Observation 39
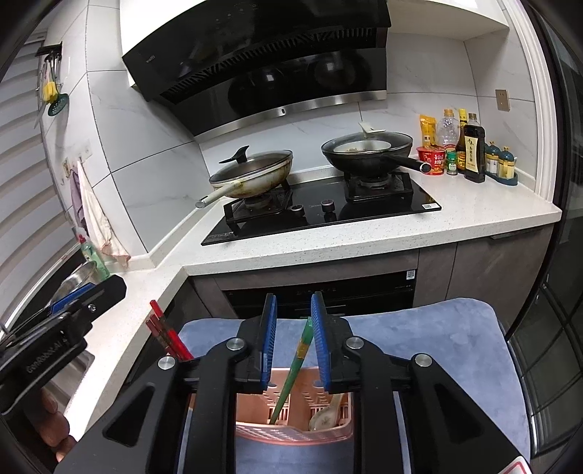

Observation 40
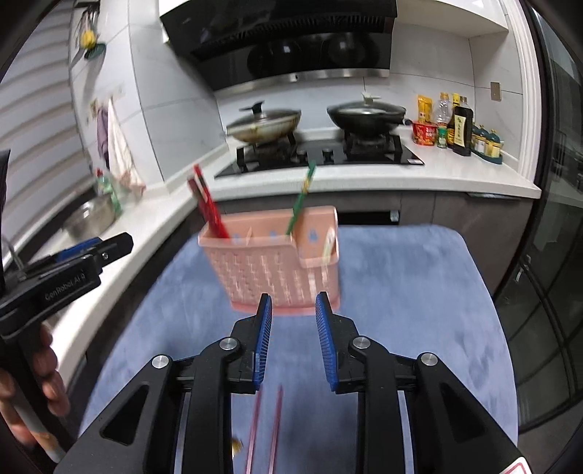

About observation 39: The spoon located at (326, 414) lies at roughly 24 centimetres from the camera.
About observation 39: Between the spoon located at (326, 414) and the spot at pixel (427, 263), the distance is 47 centimetres.
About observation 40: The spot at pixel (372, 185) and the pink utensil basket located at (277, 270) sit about 45 centimetres from each other.
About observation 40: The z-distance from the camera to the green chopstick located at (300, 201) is 29 centimetres.
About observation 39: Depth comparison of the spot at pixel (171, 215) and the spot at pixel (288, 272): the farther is the spot at pixel (171, 215).
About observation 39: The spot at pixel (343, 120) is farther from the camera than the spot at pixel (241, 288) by 20 centimetres.
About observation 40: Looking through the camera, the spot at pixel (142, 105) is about 55 centimetres away.
